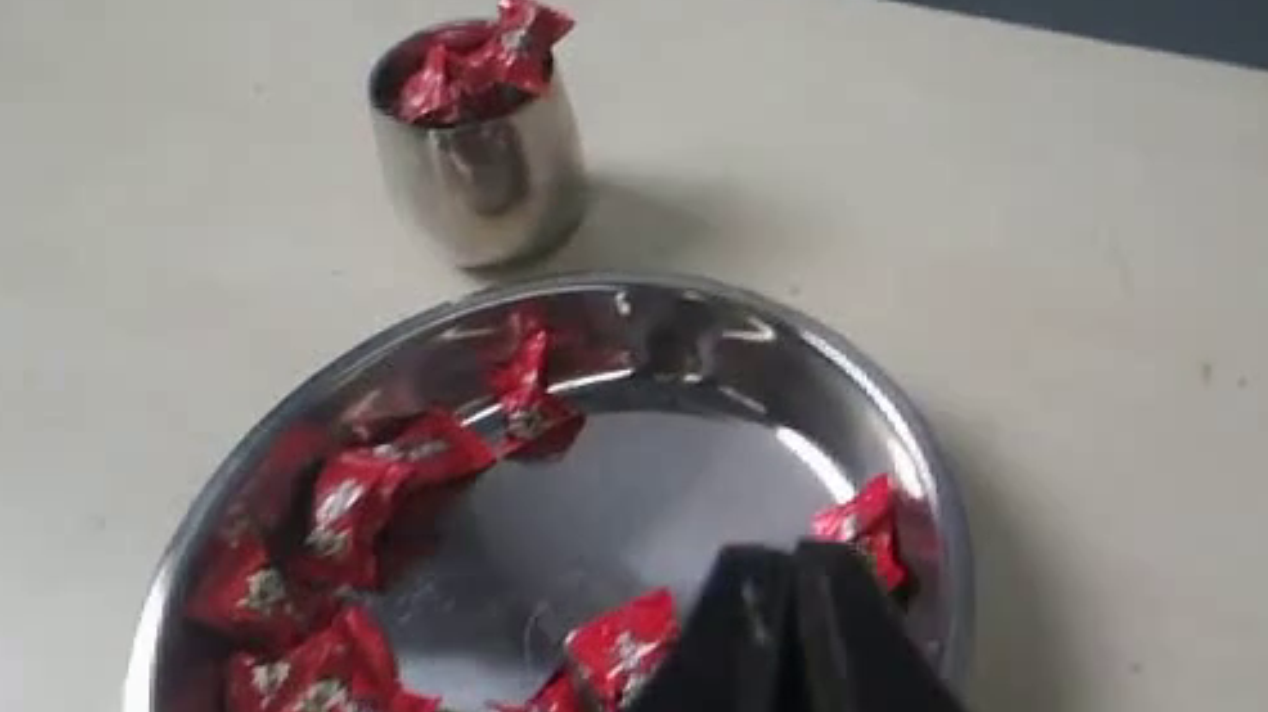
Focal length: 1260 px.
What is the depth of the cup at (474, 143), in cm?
45.9
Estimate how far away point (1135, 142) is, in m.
0.53
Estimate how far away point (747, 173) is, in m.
0.53
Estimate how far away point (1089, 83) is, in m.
0.56
